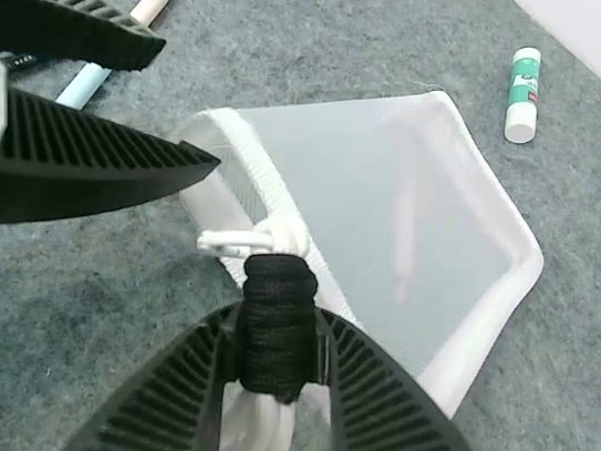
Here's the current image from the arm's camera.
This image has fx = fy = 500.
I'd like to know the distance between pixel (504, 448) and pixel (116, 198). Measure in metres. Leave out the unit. 0.225
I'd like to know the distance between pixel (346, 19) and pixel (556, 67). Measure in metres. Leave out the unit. 0.171
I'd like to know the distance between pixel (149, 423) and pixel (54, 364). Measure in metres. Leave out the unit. 0.163
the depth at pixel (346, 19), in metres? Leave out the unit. 0.360
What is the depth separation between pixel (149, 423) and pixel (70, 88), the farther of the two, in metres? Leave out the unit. 0.194
